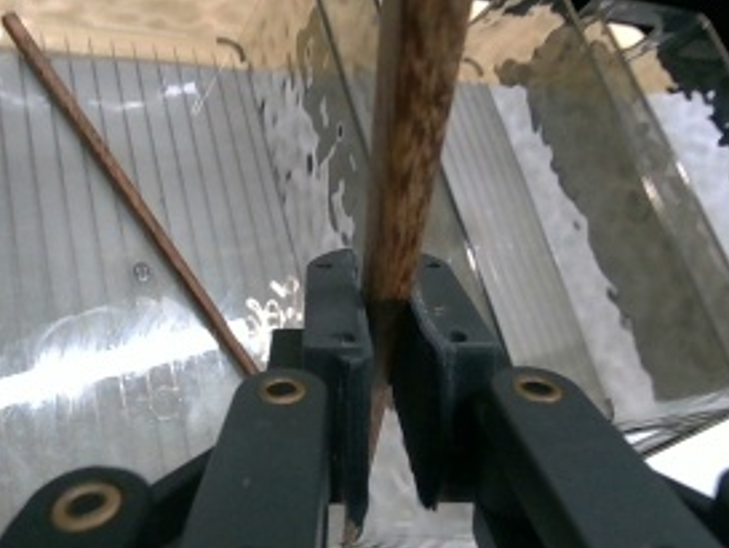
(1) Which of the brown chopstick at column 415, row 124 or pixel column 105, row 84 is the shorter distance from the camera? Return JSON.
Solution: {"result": "brown chopstick at column 415, row 124"}
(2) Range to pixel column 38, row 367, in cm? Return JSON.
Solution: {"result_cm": 20.4}
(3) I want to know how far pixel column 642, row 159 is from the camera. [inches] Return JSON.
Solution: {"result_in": 14.5}
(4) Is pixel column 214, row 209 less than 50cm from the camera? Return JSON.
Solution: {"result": true}
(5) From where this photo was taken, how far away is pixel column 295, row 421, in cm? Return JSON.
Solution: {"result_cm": 6.5}
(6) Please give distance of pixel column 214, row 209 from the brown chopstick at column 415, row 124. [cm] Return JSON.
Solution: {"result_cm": 21.0}
